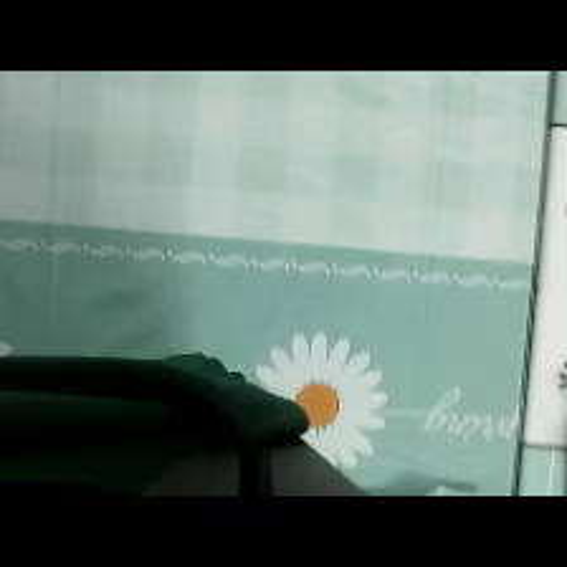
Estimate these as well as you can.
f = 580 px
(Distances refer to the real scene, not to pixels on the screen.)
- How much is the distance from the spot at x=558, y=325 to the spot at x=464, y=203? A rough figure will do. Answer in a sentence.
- From the spot at x=558, y=325 to the spot at x=464, y=203 it is 0.14 meters.
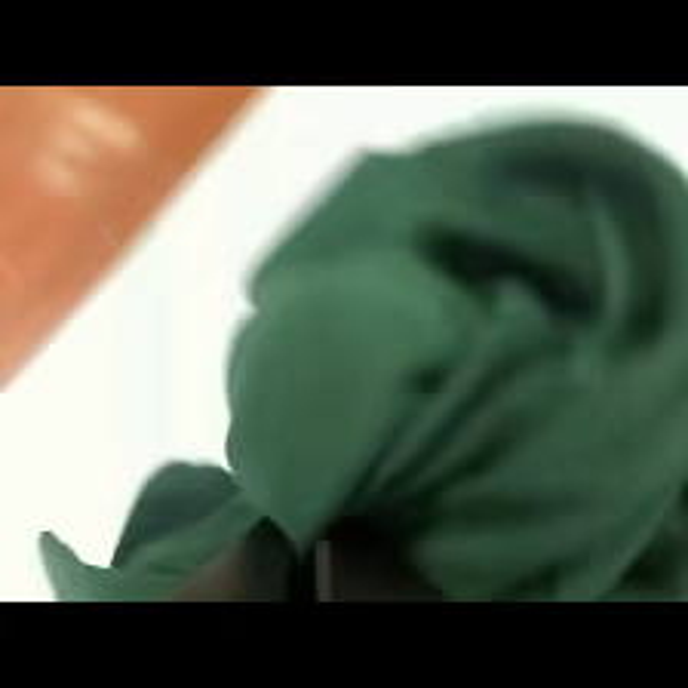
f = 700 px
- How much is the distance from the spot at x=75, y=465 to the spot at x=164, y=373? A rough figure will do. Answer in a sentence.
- From the spot at x=75, y=465 to the spot at x=164, y=373 it is 0.07 meters.
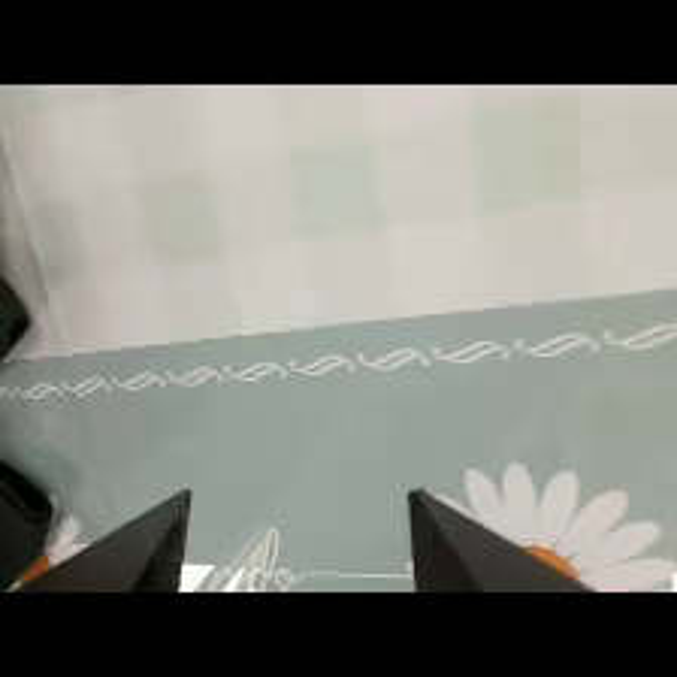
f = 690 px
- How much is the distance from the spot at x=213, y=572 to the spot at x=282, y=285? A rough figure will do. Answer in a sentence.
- From the spot at x=213, y=572 to the spot at x=282, y=285 it is 0.17 meters.
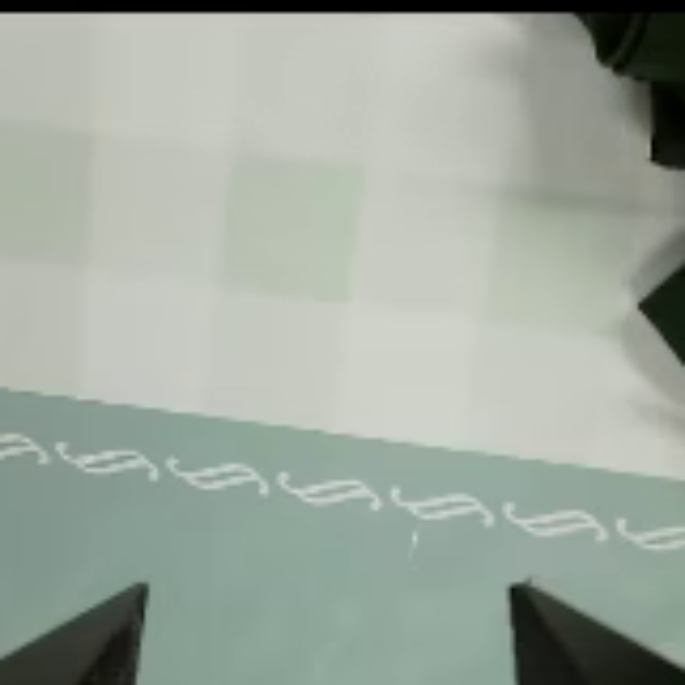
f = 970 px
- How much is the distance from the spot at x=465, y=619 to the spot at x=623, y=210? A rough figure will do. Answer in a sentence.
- From the spot at x=465, y=619 to the spot at x=623, y=210 it is 0.14 meters.
